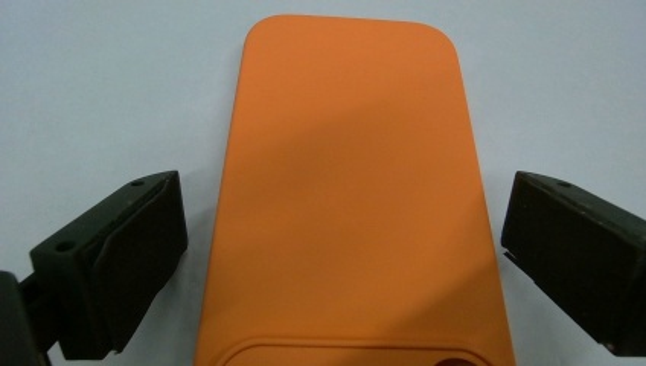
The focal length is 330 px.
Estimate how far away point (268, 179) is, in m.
0.094
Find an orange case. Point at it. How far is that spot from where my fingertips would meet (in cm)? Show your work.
Where the fingertips would meet: at (352, 189), depth ≈ 11.2 cm
Orange case: at (352, 281), depth ≈ 8.4 cm
Ahead = object depth - fingertip depth = 8.4 - 11.2 = -2.8 cm
Right of the fingertips ≈ -0.2 cm
Down from the fingertips ≈ 2.3 cm
Distance = √(ahead² + right² + down²) = √((-2.8)² + (-0.2)² + 2.3²) = 3.6 cm
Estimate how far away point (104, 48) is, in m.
0.123
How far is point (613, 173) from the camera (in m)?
0.115
